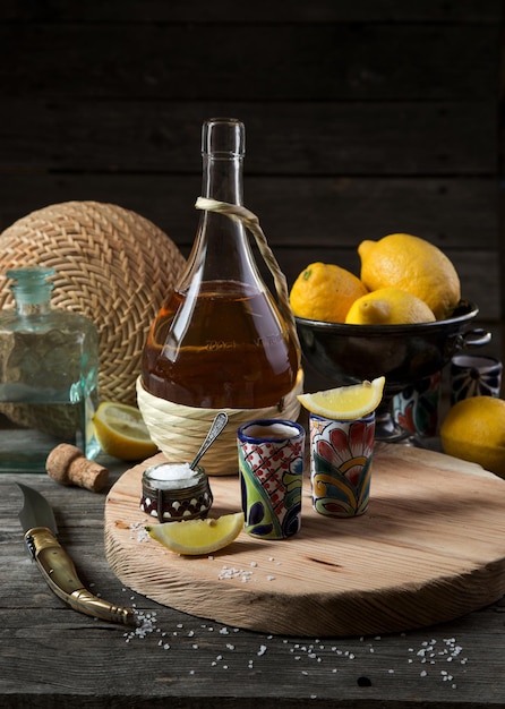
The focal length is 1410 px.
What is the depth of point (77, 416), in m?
1.079
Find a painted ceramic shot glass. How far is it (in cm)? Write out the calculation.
Pixel: (271, 477)
Opposite edges: (270, 419), (272, 538)
Size in pixels = sqrt((272 - 270)^2 + (538 - 419)^2) = 119 px
True size ≈ 7.5 cm
Depth = focal length * true size / size in pixels = 1410 * 7.5 / 119 = 88.9 cm
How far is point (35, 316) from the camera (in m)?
1.071
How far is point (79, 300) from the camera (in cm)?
114.3
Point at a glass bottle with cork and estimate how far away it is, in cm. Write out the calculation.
Pixel: (221, 306)
Opposite edges: (219, 408), (223, 118)
Size in pixels = sqrt((223 - 219)^2 + (408 - 118)^2) = 290 px
True size ≈ 20.0 cm
Depth = focal length * true size / size in pixels = 1410 * 20.0 / 290 = 97.2 cm
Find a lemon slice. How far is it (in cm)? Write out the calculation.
Pixel: (198, 534)
Opposite edges: (153, 538), (241, 528)
Size in pixels = sqrt((241 - 153)^2 + (538 - 528)^2) = 89 px
True size ≈ 5.5 cm
Depth = focal length * true size / size in pixels = 1410 * 5.5 / 89 = 87.1 cm
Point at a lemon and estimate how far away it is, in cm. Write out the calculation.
Pixel: (411, 271)
Opposite edges: (359, 245), (460, 295)
Size in pixels = sqrt((460 - 359)^2 + (295 - 245)^2) = 113 px
True size ≈ 8.6 cm
Depth = focal length * true size / size in pixels = 1410 * 8.6 / 113 = 107.3 cm
